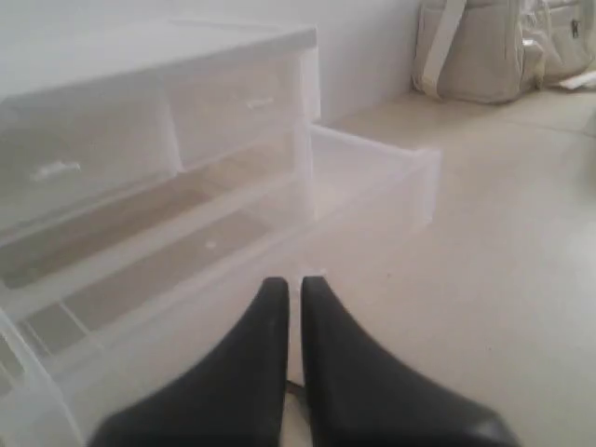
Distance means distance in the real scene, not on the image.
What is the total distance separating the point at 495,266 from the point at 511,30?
0.525 m

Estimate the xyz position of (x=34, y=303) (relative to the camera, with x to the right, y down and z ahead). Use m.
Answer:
(-0.256, 0.098, 0.453)

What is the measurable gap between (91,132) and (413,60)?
2.607 feet

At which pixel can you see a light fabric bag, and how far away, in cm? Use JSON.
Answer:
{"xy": [484, 47], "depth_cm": 84.1}

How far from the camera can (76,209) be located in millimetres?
335

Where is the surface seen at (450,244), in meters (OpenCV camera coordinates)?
(0.168, 0.045, 0.502)

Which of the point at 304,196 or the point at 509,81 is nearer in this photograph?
the point at 304,196

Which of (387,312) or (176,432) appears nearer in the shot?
(176,432)

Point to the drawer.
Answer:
[372,177]

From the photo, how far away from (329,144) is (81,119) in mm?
245

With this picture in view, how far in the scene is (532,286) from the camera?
43.1 cm

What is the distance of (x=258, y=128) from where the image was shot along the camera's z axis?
42.2 centimetres

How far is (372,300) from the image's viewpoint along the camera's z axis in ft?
1.424

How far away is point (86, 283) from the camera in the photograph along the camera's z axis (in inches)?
18.84

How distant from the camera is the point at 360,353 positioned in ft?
0.253

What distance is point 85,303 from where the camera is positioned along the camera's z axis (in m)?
0.463

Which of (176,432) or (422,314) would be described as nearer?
(176,432)

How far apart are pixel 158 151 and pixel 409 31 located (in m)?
0.709

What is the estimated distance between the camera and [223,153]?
406 mm
